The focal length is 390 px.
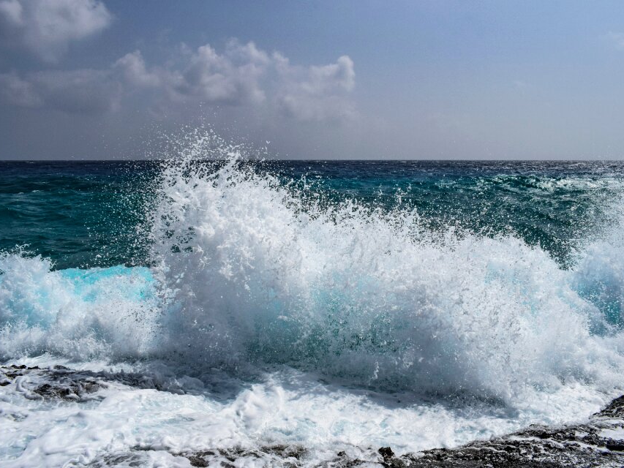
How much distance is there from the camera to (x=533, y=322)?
5606 mm

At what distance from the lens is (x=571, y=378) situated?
4747 millimetres

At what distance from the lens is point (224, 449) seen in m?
3.07

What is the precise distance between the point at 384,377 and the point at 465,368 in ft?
3.14

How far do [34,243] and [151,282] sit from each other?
587cm

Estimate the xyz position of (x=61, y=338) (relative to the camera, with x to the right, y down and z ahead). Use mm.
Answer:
(-3430, 1427, 5436)

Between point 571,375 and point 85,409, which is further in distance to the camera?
point 571,375

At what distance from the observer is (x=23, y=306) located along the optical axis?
20.3 feet

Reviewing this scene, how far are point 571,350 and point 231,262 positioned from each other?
464 cm

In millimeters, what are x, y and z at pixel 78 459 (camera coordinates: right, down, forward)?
(-1649, 1597, 2809)

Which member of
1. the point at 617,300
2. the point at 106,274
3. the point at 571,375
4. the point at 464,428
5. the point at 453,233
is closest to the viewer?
the point at 464,428

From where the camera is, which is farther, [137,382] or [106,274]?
[106,274]

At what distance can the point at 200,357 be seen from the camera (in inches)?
194

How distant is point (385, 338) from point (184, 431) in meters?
2.71

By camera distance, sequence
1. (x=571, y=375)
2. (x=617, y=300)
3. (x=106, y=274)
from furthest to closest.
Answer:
(x=106, y=274)
(x=617, y=300)
(x=571, y=375)

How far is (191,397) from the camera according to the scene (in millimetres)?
4044

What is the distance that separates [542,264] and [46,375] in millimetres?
7963

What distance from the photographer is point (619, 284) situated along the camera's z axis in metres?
6.76

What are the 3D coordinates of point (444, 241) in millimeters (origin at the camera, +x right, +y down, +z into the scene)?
(2569, 149, 7531)

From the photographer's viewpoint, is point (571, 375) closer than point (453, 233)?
Yes

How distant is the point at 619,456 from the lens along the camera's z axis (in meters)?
2.93

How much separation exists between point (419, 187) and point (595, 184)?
901cm

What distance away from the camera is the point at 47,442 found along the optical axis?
2.98m
